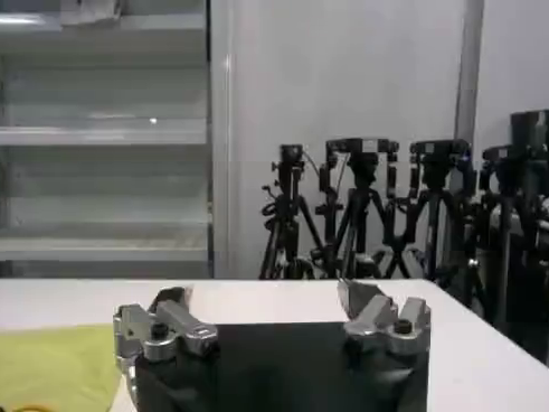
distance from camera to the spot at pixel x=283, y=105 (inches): 66
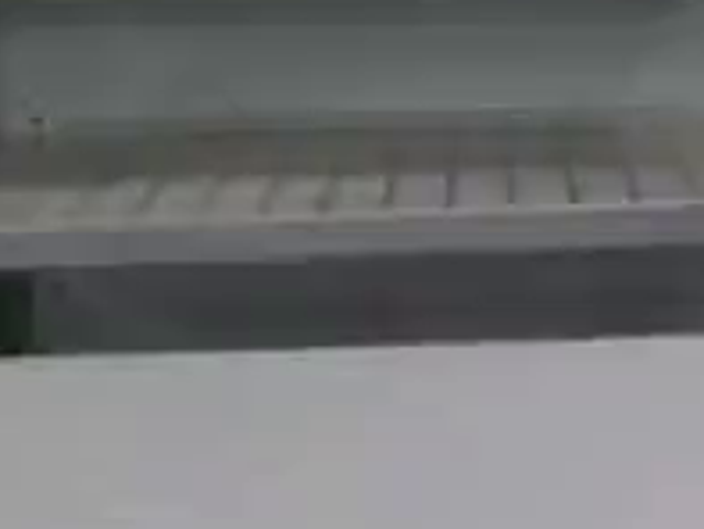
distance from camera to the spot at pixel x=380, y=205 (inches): 43
